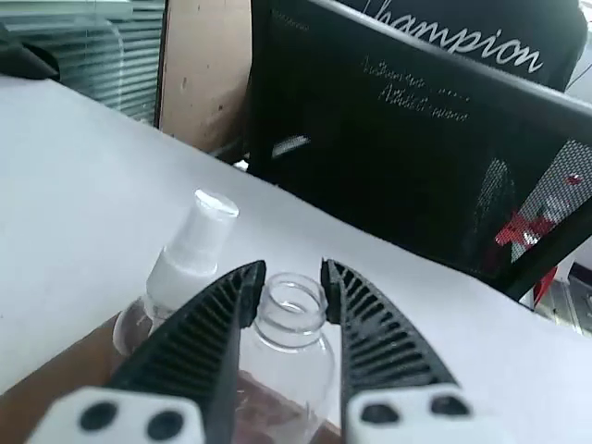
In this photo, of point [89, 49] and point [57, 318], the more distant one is point [89, 49].
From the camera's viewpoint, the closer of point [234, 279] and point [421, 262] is point [234, 279].
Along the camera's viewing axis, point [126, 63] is 924 millimetres out.
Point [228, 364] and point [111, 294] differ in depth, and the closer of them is point [228, 364].
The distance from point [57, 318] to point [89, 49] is 748 millimetres.
